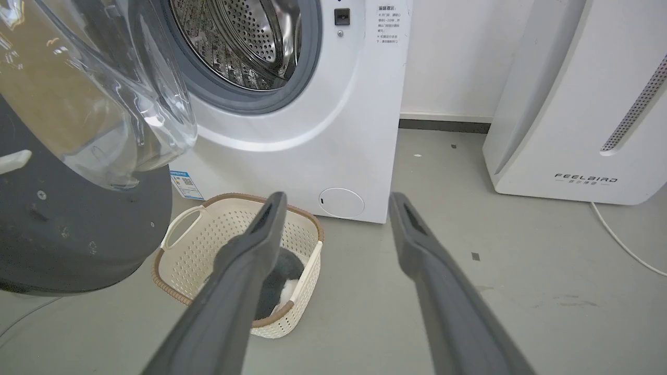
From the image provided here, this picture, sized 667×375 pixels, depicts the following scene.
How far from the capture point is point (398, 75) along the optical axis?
391 millimetres

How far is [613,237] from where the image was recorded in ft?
1.94

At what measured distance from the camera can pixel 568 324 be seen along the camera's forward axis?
470 millimetres

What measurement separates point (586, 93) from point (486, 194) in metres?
0.33

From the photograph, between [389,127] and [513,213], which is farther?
[513,213]

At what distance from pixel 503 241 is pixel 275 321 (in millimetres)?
559

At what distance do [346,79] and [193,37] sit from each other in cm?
39.3

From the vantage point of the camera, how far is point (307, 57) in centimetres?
42.0

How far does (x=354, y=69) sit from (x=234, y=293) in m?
0.41

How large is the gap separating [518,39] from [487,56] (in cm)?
8.7

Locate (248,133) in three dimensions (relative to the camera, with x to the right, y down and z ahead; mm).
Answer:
(-183, -111, 558)

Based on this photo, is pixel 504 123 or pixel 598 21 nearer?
pixel 598 21

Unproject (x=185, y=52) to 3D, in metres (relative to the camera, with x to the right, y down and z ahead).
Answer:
(-0.303, -0.271, 0.519)

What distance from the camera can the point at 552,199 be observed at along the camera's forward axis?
2.282 feet

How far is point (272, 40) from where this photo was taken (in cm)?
77.1

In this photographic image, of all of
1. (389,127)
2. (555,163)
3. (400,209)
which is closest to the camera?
(400,209)

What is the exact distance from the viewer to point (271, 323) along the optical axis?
38.6 centimetres

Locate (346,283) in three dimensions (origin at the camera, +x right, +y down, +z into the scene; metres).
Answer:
(0.031, 0.223, 0.571)

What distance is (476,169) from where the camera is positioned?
817mm

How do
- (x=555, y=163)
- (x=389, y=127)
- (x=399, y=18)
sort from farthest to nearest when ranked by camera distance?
1. (x=555, y=163)
2. (x=389, y=127)
3. (x=399, y=18)

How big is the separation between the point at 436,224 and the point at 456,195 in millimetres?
135

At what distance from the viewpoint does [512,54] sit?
0.75m
